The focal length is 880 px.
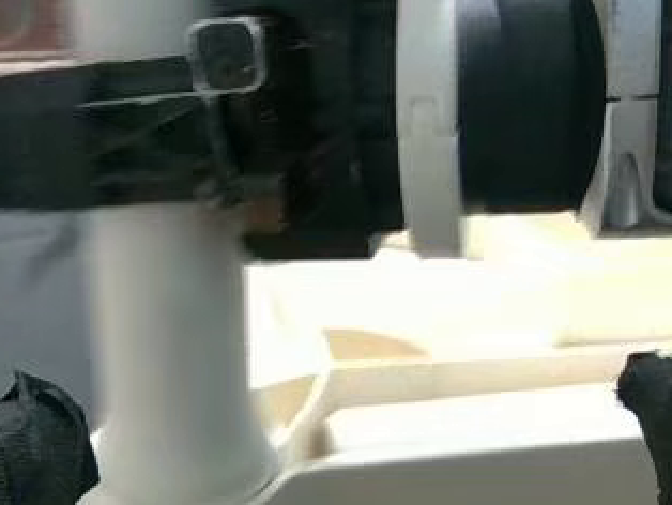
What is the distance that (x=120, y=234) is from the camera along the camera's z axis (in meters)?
0.183

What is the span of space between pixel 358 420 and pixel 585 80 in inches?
5.07

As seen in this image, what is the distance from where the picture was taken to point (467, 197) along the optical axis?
16.2cm

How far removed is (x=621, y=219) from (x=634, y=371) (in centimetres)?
5.2

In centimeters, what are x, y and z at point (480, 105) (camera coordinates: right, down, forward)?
(2.4, -2.5, 15.2)

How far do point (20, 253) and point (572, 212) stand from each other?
0.370m

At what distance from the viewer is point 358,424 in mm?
247

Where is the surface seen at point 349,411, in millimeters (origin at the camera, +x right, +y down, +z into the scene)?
(4, 47, 255)

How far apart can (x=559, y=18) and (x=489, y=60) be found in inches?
0.54

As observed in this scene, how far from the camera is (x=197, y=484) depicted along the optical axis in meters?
0.217

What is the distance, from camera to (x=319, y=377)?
254 mm

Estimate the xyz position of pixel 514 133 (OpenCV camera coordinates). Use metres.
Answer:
(0.030, -0.020, 0.154)

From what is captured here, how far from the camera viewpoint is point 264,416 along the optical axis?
0.232 meters

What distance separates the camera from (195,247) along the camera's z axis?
184mm

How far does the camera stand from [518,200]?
0.533 feet

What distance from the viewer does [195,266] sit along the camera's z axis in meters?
0.188

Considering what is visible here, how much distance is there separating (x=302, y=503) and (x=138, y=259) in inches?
3.38
